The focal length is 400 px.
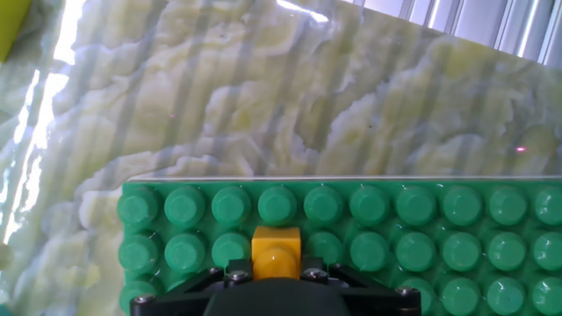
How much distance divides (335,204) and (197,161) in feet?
0.418

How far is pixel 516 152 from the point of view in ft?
1.099

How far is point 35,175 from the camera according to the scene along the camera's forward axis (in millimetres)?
332

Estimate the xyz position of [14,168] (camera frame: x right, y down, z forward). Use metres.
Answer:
(-0.224, 0.012, 0.331)

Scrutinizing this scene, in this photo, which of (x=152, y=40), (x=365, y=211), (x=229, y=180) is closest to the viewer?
(x=365, y=211)

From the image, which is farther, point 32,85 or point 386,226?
point 32,85

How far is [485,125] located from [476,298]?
142 millimetres

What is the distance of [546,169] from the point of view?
33.6 cm

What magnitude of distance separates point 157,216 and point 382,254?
15.7 centimetres

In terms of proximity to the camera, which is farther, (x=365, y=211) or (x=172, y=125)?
(x=172, y=125)

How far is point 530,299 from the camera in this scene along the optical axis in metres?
0.280

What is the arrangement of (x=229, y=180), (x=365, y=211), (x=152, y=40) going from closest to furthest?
(x=365, y=211), (x=229, y=180), (x=152, y=40)

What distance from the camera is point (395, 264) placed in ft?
0.918

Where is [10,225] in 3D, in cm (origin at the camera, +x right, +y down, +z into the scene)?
(-22.8, 5.9, 33.3)

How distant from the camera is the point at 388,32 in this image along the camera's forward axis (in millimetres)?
331

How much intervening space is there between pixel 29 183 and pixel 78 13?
0.146 meters

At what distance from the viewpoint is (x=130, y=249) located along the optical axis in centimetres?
27.2

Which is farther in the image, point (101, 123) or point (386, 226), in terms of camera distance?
point (101, 123)

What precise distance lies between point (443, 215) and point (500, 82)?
0.136 meters

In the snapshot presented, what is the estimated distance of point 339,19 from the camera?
1.081ft

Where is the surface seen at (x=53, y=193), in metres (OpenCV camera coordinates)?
(-0.192, 0.033, 0.332)

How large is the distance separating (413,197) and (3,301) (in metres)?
0.345

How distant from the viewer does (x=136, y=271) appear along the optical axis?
0.275 m
